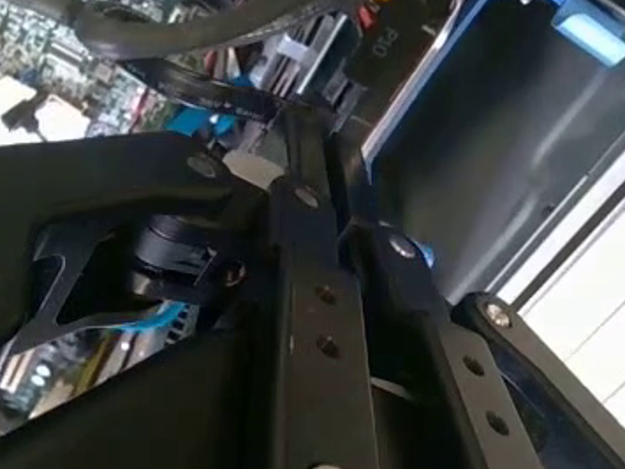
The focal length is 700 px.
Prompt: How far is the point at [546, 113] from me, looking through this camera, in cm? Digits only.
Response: 20.4

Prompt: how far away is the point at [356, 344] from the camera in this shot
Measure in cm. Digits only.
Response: 9.0

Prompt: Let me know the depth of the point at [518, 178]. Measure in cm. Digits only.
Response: 20.1

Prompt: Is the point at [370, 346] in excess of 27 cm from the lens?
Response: Nope

